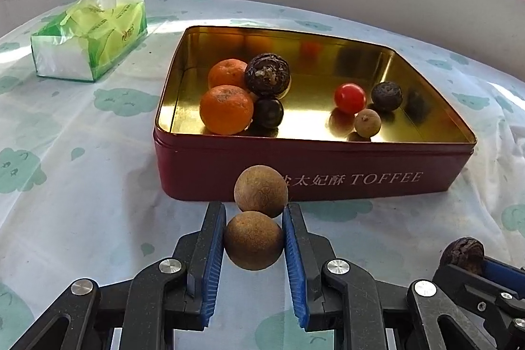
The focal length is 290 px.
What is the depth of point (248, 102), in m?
0.219
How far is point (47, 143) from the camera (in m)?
0.195
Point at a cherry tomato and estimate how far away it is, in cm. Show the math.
Position in the image: (350, 98)
Edges: (350, 82), (350, 114)
Span in the image = 114 - 82 = 32 px
Actual span ~ 3.0 cm
Depth = focal length * actual span / span in the image = 290 * 3.0 / 32 = 27.2 cm
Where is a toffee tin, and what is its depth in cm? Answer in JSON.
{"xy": [313, 167], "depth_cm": 16.7}
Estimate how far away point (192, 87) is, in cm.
27.9
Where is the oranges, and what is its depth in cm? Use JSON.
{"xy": [226, 108], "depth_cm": 21.1}
